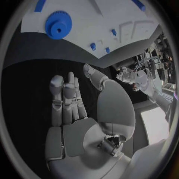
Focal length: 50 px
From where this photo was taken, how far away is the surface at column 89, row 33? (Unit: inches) It's about 4.9 inches away.
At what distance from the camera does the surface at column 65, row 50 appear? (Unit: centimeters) Close to 16.8 centimeters.
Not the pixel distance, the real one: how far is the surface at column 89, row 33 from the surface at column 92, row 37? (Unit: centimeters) I get 2.8 centimeters.
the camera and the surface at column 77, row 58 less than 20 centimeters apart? no
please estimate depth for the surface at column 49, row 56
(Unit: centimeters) Around 15.2 centimeters.
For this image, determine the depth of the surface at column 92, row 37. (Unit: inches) That's 5.8 inches.
